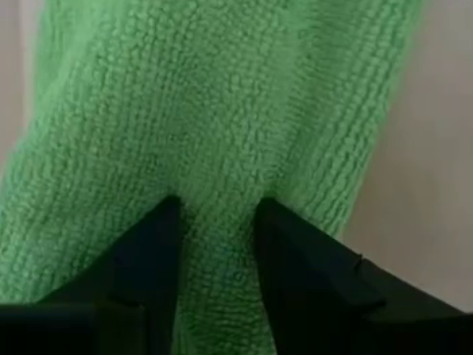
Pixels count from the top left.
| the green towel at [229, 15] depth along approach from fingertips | 0.9 centimeters. |
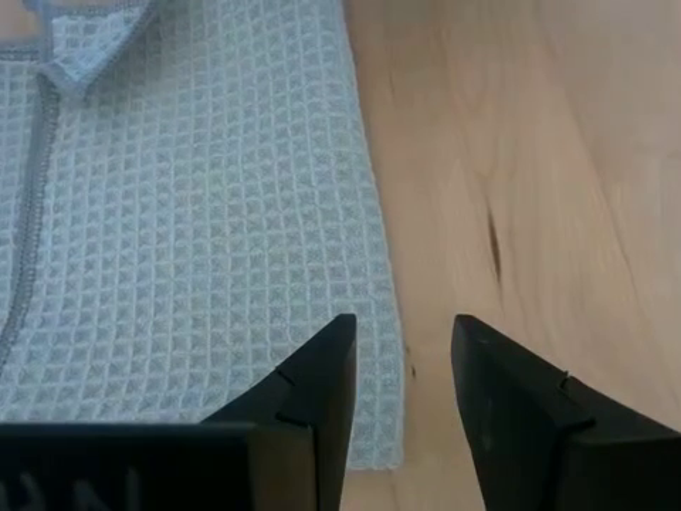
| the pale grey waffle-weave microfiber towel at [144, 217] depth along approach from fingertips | 7.9 centimeters. |
